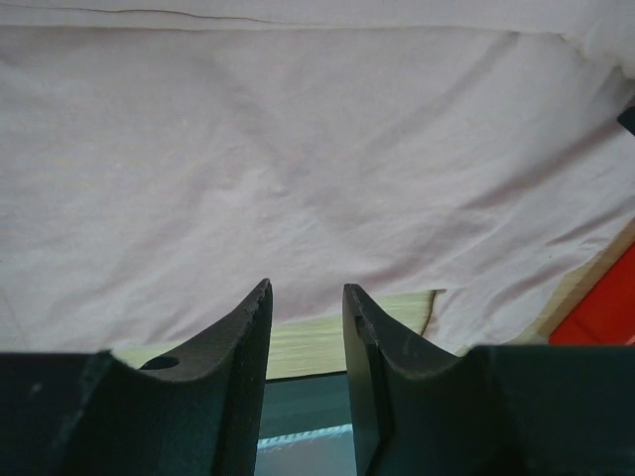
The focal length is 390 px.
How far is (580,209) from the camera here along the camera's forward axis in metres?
0.40

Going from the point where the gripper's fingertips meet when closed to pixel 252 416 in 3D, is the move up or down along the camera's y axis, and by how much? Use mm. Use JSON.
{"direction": "down", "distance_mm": 25}

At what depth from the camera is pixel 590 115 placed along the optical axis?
0.32 meters

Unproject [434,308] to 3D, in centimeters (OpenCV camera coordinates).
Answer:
(12.4, 7.4, 41.6)

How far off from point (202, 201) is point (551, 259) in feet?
1.23

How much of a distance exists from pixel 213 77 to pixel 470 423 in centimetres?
21.2

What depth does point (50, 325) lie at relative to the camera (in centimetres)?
27.0

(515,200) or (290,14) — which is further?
(515,200)

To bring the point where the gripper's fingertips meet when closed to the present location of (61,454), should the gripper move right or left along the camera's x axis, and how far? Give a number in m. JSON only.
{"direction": "left", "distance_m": 0.016}

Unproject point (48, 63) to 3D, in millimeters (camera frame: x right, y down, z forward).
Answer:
(-127, -83, 181)

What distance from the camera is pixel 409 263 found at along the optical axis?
0.35 meters

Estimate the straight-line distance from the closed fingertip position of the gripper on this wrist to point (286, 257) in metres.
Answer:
0.15

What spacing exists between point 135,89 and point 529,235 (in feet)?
1.21

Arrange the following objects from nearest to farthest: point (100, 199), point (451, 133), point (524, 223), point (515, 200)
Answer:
point (100, 199) → point (451, 133) → point (515, 200) → point (524, 223)

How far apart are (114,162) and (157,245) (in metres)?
0.06

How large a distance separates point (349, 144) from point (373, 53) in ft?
0.19

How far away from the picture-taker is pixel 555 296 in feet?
1.63

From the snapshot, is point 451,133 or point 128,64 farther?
point 451,133

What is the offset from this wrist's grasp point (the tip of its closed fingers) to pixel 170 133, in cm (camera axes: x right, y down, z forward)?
(-8.0, -7.8, 6.9)

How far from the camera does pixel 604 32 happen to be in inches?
10.52

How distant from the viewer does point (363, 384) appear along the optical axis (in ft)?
0.29

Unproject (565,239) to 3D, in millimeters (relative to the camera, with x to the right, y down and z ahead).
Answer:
(263, -1, 411)

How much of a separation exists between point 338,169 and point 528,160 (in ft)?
0.57

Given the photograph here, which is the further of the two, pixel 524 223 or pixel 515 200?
pixel 524 223

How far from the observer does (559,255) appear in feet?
1.39

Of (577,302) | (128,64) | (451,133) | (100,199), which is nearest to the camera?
(128,64)

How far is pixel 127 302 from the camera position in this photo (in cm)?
27.9
